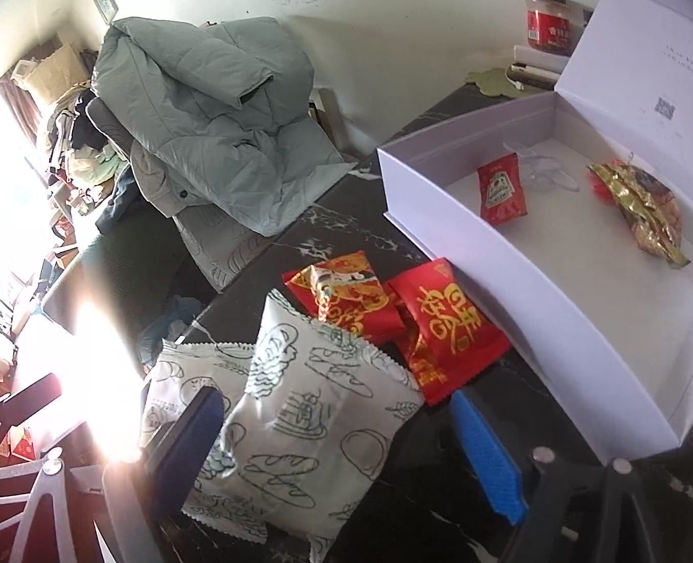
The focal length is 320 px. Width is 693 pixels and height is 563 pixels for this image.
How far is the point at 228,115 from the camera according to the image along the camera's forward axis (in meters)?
0.587

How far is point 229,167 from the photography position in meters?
0.557

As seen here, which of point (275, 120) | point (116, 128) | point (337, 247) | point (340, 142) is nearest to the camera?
point (337, 247)

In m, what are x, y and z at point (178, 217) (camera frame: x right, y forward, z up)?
(-0.371, 0.616, 0.148)

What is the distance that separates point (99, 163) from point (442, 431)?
80.66 inches

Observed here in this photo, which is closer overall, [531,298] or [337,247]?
[531,298]

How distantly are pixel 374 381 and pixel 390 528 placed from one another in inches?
2.92

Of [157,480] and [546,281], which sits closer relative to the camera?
[157,480]

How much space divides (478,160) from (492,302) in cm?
13.7

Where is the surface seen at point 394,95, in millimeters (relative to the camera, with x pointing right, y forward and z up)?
(110, 620, 424)

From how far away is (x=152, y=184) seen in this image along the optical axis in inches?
21.65

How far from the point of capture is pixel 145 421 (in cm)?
12.4

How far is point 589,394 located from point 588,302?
7.2 centimetres

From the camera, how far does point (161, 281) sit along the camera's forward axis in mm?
851

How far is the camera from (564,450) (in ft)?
0.364

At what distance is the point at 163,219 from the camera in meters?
0.781

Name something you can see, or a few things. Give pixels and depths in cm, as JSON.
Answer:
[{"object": "bread packet", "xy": [318, 409], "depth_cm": 10.4}]

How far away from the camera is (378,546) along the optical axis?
106 mm
